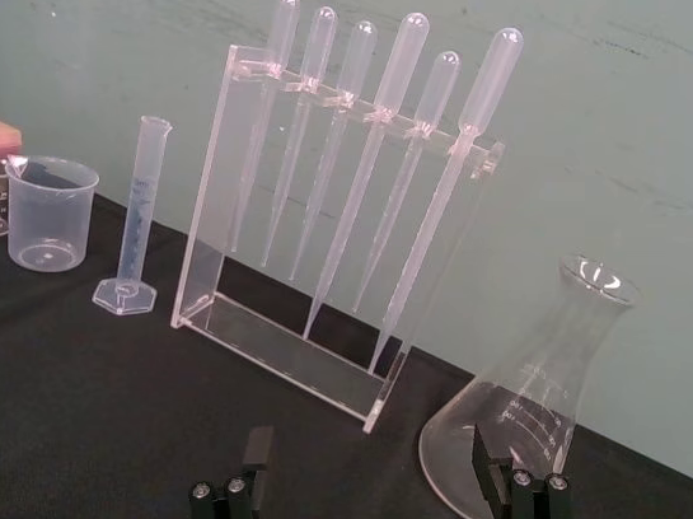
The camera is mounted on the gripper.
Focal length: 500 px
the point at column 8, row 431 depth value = 24.1 cm
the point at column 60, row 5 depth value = 73.9 cm
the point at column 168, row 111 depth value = 73.3 cm
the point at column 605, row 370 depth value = 61.8 cm
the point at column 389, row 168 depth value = 62.8 cm
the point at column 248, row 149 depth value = 30.6 cm
